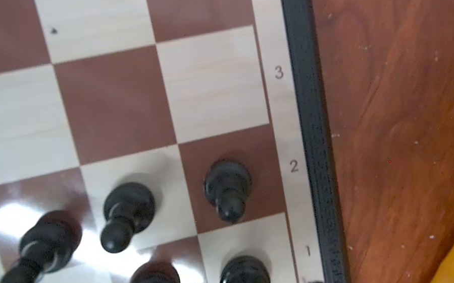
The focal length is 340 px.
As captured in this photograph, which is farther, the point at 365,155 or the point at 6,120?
the point at 365,155

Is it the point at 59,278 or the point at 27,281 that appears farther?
the point at 59,278

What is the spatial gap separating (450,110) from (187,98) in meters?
0.110

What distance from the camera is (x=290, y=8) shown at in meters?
0.107

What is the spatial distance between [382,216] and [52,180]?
0.126 m

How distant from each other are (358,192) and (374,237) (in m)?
0.021

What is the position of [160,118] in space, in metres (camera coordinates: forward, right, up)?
(0.113, -0.021, 0.008)

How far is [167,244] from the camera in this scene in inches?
4.84

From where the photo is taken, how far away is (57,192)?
117mm

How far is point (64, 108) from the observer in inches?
4.38

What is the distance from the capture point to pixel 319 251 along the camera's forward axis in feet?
0.416

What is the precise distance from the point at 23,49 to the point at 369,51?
11.9 centimetres

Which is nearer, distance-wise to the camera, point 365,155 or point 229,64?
point 229,64

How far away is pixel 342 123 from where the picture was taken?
13.3cm

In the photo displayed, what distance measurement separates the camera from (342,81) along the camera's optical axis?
130 mm

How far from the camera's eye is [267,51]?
0.361 feet

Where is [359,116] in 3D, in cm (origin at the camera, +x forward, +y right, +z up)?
(13.3, 5.4, 1.0)

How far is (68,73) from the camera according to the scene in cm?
10.9

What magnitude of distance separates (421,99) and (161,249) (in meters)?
0.115

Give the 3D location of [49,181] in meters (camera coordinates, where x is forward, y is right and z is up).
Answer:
(0.116, -0.056, -0.011)

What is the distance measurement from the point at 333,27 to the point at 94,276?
11.9 centimetres
